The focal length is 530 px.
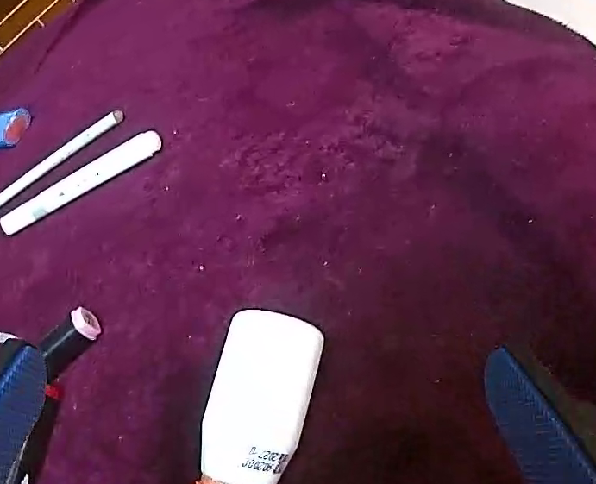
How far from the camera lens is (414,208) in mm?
173

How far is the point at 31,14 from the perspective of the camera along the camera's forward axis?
1006 millimetres

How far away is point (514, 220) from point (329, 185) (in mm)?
75

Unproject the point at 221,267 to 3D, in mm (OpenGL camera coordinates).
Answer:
(-29, -10, -203)

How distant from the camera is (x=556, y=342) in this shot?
0.406 ft

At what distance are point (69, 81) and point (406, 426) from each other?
1.325 ft

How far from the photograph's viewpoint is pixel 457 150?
0.172 meters

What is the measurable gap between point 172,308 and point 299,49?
0.483ft

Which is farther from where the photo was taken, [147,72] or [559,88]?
[147,72]

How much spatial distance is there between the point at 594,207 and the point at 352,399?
88mm

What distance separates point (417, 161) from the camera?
18.2 centimetres

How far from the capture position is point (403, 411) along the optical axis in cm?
13.8

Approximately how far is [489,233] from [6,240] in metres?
0.291

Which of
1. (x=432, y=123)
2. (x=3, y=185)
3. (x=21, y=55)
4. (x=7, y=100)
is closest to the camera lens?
(x=432, y=123)

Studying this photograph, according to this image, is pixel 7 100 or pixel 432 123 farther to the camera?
pixel 7 100

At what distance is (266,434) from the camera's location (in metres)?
0.130

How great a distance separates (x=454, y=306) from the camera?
147mm

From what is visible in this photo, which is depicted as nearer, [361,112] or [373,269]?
[373,269]

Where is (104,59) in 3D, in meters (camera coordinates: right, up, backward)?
(-0.159, 0.149, -0.398)

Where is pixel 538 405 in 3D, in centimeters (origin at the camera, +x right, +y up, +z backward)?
(4.5, -3.1, -8.8)

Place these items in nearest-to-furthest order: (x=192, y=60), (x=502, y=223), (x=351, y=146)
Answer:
(x=502, y=223), (x=351, y=146), (x=192, y=60)

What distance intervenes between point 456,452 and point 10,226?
28.9 centimetres

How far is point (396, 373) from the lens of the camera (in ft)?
0.477
